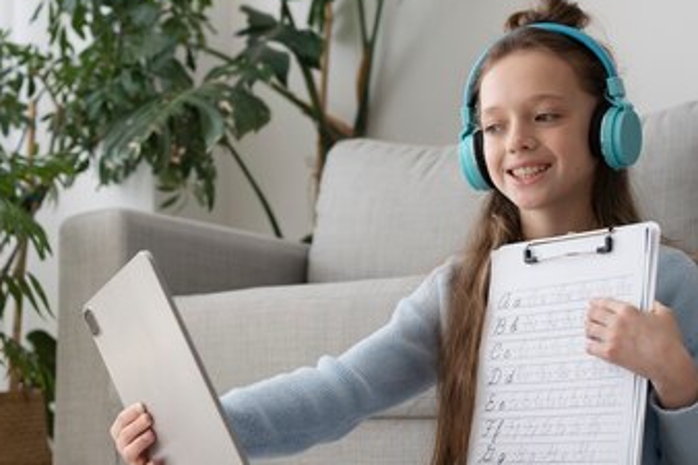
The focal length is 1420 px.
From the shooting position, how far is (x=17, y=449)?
295 cm

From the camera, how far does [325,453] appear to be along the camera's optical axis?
208 cm

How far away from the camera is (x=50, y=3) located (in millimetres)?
3463

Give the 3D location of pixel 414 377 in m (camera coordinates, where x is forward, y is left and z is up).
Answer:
(1.60, -0.07, -0.16)

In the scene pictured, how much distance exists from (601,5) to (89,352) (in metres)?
1.49

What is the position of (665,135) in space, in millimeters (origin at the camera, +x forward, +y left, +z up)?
(2485, -556, 170)

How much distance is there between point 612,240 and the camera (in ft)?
4.67

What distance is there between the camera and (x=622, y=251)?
1.41 meters

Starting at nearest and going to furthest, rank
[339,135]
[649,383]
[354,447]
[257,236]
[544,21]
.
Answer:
[649,383], [544,21], [354,447], [257,236], [339,135]

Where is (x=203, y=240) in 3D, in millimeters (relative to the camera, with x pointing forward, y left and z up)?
(2525, 259, -15)

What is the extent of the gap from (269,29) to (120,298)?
223cm

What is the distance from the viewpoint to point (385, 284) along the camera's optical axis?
2040 mm

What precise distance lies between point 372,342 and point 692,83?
1676 millimetres

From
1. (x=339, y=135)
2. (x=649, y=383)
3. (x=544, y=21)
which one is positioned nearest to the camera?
(x=649, y=383)

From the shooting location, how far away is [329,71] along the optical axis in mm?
3595

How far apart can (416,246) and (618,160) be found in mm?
1234

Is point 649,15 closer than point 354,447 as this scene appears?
No

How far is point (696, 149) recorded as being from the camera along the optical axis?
2.45 metres

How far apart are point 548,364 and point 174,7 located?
7.08 ft

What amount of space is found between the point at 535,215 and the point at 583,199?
0.19ft

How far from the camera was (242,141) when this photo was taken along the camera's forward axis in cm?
374

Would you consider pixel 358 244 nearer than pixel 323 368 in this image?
No

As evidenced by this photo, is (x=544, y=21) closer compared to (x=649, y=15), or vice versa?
(x=544, y=21)
